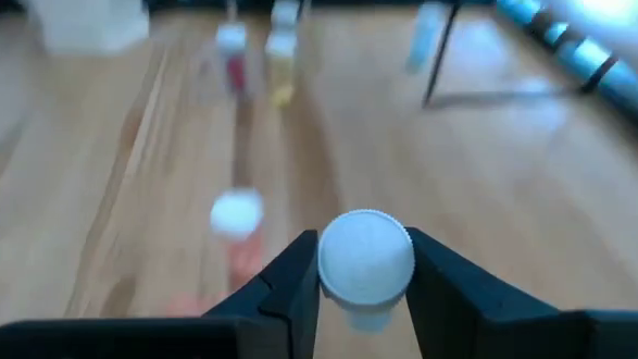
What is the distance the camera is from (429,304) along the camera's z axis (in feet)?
0.256

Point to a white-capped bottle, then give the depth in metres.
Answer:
(365,258), 0.089 metres

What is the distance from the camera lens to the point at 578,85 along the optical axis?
1.381 ft

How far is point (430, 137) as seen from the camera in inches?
13.48

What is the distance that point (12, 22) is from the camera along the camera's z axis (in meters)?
0.474

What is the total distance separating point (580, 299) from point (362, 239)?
0.738 feet

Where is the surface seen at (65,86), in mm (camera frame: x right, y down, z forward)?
(-267, -98, 377)

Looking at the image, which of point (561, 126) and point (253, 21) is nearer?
point (561, 126)

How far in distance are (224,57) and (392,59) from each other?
21.3cm

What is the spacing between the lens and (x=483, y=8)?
1.903ft

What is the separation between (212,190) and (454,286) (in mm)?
244

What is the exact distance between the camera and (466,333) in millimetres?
62

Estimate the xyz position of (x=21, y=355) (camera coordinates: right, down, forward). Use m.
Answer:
(-0.030, 0.018, 0.037)

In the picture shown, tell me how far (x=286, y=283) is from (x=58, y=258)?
0.240 meters

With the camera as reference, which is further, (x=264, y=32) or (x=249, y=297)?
(x=264, y=32)

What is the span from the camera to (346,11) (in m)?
0.546

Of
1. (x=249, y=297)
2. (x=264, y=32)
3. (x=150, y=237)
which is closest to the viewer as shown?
(x=249, y=297)

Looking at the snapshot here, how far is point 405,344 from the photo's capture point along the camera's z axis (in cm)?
20.6
